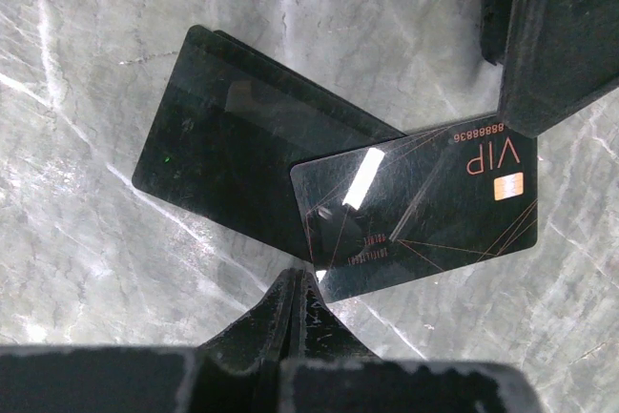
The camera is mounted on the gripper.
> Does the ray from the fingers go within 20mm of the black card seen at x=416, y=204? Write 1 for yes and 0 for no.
0
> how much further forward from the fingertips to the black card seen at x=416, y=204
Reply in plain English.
The forward distance from the fingertips along the tool axis to the black card seen at x=416, y=204 is 19mm.
